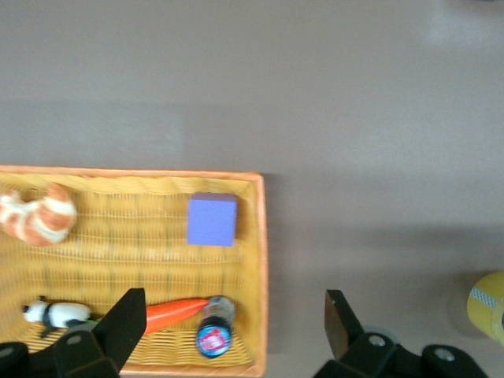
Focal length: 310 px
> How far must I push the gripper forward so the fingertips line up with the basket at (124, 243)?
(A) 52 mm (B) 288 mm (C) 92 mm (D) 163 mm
B
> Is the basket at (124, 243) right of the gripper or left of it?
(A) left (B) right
A
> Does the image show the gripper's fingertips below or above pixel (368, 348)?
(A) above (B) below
A
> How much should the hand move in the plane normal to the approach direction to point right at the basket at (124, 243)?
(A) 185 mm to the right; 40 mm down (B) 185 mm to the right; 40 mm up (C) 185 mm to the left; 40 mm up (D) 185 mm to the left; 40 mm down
D
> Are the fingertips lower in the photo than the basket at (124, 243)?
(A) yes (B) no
A
